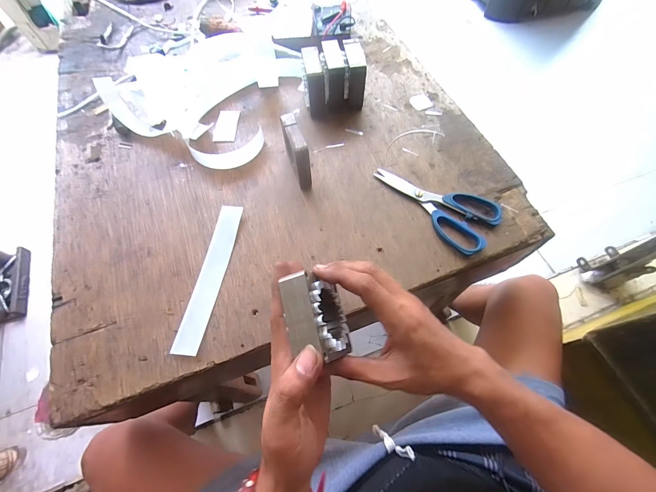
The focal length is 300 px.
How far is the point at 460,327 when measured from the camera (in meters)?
0.828

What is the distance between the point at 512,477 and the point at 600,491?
0.429 ft

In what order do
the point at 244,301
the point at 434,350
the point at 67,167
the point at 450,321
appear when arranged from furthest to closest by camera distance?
the point at 450,321, the point at 67,167, the point at 244,301, the point at 434,350

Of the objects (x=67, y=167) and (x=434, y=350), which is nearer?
(x=434, y=350)

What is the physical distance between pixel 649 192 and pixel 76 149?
186.6 cm

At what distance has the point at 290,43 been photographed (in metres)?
0.570

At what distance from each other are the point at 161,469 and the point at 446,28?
251.2 centimetres

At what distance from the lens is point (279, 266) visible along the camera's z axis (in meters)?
0.265

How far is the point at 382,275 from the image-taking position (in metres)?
0.271

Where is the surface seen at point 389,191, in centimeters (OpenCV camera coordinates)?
(8.9, -7.8, 44.0)

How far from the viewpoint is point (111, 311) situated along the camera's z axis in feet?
1.207

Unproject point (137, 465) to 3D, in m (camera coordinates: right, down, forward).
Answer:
(-0.251, 0.289, 0.402)

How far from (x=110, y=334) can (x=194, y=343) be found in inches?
3.97

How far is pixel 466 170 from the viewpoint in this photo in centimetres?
45.2

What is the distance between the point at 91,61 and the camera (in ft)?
1.927

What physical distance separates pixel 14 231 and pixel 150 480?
137.7cm

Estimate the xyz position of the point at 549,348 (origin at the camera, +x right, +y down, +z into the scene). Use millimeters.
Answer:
(344, 159, 470)

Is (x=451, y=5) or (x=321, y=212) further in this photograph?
(x=451, y=5)

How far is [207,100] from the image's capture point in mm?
524

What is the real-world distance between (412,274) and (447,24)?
225.6cm

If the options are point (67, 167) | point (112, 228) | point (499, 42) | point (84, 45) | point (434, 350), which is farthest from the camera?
point (499, 42)

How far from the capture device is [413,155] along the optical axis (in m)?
0.468
